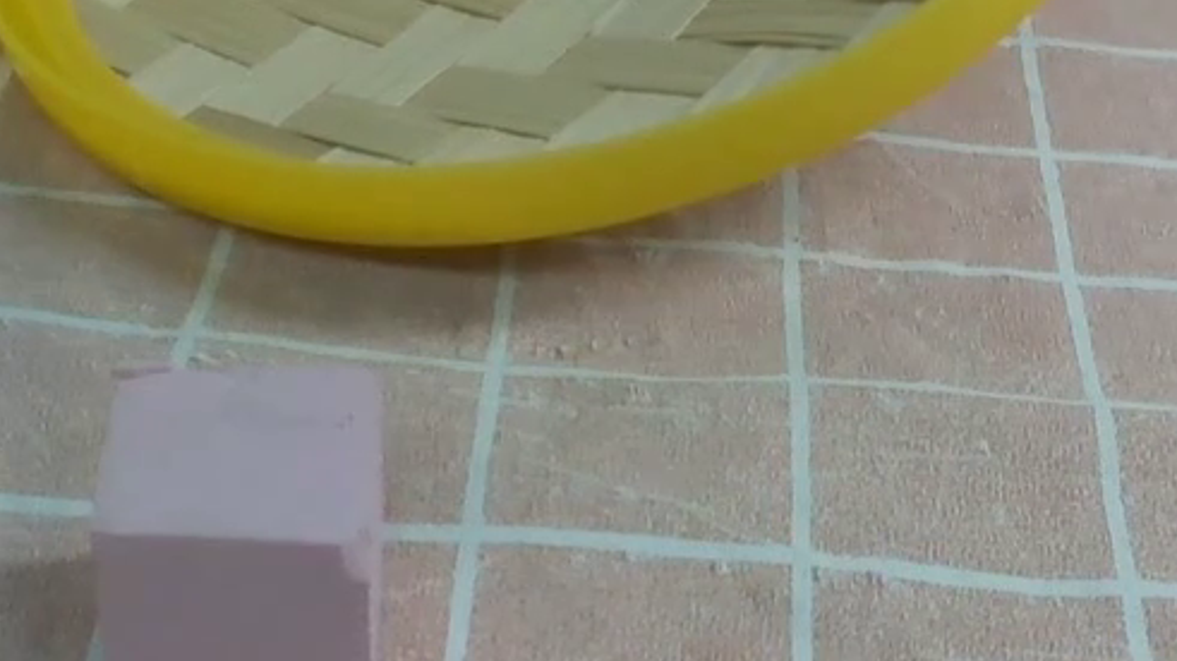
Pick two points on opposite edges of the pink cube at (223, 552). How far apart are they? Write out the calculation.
True size: about 3.5 cm
Edge pixels: (94, 552), (379, 552)
Apparent size = 379 - 94 = 285 px
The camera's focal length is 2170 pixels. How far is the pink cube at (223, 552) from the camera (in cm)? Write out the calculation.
Distance = focal length * true size / apparent size = 2170 * 3.5 / 285 = 26.6 cm
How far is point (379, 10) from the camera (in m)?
0.404
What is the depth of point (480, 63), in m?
0.387
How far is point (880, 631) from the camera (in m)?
0.307
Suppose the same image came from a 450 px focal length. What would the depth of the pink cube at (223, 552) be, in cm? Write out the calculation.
Distance = focal length * true size / apparent size = 450 * 3.5 / 285 = 5.5 cm
